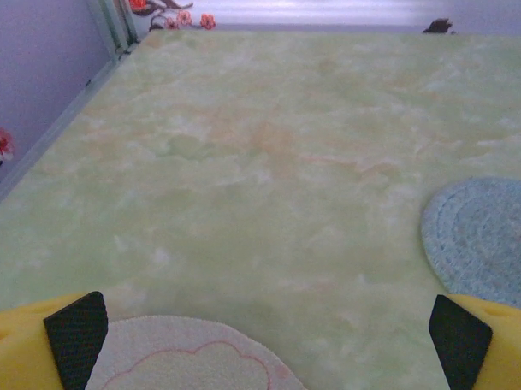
> Of the two sideways gaps around the grey-blue coaster at (485, 236), is the gap to the left border the smaller one?
No
> To find the grey-blue coaster at (485, 236) in a copy of this photo flipped top-to-bottom, should you look on the left or right?
Right
